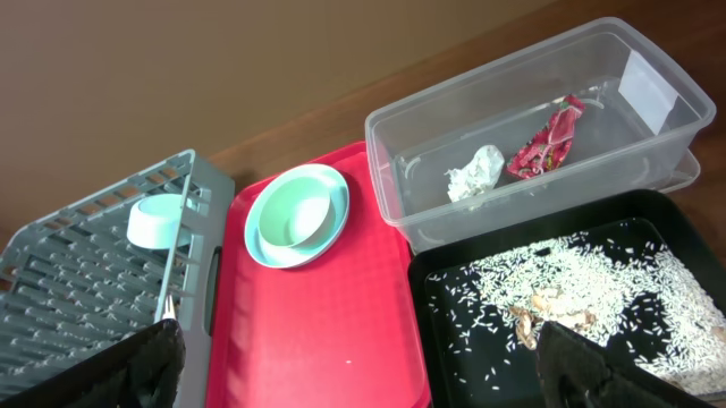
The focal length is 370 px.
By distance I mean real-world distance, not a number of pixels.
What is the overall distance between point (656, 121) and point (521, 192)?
18.8cm

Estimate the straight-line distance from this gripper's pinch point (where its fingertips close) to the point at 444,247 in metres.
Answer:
0.341

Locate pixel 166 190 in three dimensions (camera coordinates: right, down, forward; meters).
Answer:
(-0.379, -0.023, 0.719)

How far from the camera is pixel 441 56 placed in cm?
66.4

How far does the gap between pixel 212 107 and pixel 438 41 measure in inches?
17.33

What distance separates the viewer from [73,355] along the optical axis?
577 mm

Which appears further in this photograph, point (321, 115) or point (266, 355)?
point (321, 115)

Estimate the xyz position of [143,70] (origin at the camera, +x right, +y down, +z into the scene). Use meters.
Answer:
(-0.375, -0.229, 0.634)

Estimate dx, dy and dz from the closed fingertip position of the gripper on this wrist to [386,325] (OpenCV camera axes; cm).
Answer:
(3.2, 11.1, 34.1)

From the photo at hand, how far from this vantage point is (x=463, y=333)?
0.395m

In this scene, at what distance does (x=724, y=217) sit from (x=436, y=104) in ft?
1.054

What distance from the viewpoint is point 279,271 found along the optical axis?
54.4 centimetres

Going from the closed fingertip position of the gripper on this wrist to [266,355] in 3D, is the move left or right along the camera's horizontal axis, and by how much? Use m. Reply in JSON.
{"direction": "left", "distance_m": 0.122}

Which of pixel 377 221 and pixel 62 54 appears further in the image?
pixel 62 54

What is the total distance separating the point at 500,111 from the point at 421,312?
0.299m

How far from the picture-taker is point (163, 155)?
78.9 centimetres

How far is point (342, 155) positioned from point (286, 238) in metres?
0.164

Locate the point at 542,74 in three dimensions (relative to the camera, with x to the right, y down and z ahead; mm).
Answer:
(236, -165, 470)

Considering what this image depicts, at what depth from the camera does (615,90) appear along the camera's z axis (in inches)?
18.06

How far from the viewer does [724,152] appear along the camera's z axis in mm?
387

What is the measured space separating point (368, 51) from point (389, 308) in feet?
1.476

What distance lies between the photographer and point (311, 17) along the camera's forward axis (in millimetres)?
597

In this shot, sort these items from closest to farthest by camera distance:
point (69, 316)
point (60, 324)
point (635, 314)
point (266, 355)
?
point (635, 314)
point (266, 355)
point (60, 324)
point (69, 316)

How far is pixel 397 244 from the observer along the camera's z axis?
489 millimetres

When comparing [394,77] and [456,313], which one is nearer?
[456,313]

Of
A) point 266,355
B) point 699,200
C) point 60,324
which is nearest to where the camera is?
point 699,200

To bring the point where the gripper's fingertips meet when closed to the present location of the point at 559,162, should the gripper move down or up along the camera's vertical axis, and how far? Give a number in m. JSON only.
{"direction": "up", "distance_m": 0.083}
